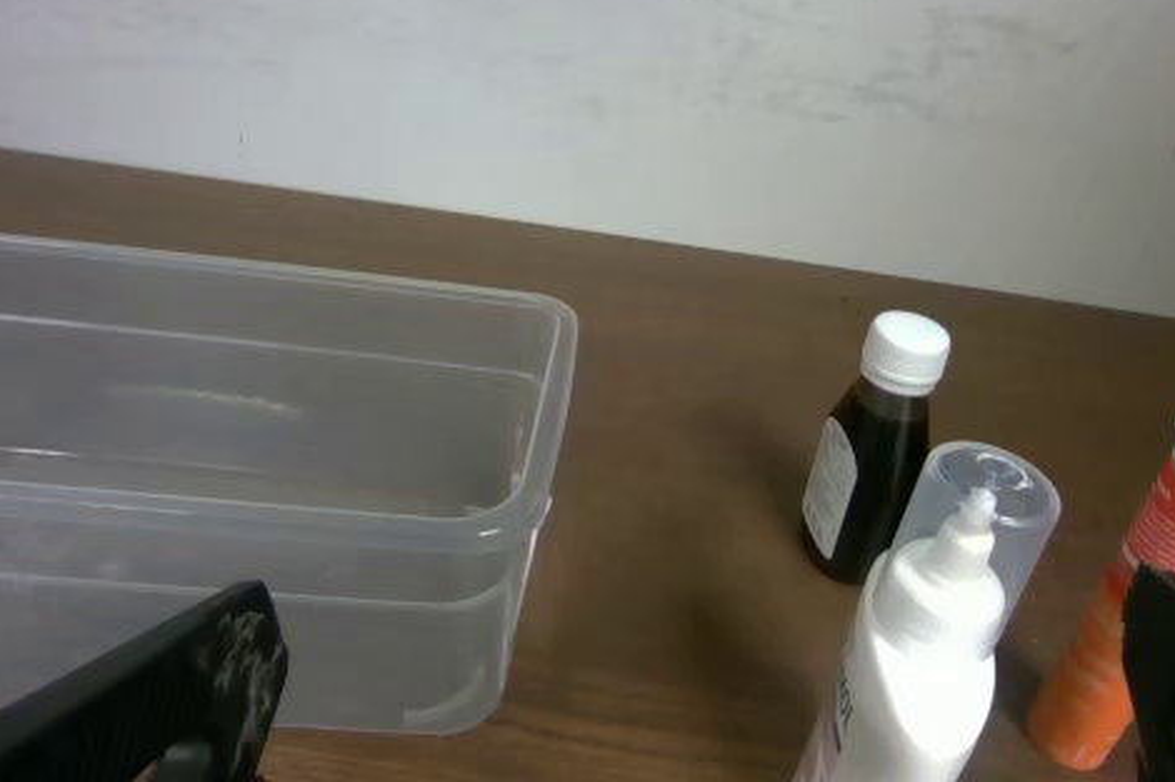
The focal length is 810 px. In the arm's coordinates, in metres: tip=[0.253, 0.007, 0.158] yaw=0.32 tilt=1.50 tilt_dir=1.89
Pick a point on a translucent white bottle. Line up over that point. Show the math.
Translucent white bottle: pixel (896, 730)
Spot straight below the gripper: below the image
Offset right in the image ~ 0.058 m
Offset up in the image ~ 0.045 m
Image right, in the arm's axes = (cos(yaw), sin(yaw)) = (cos(0.32), sin(0.32)) = (0.949, 0.315)
Image up, in the arm's axes = (-sin(yaw), cos(yaw)) = (-0.315, 0.949)
Move = offset right * image right + offset up * image up = 0.058 * (0.949, 0.315) + 0.045 * (-0.315, 0.949) = (0.041, 0.061) m
New position = tip + move = (0.253, 0.007) + (0.041, 0.061) = (0.294, 0.068) m
Length of the move = sqrt(0.041**2 + 0.061**2) = 0.073 m
Lined up before moving (within 0.02 m)? 0.073 >= 0.02, so no
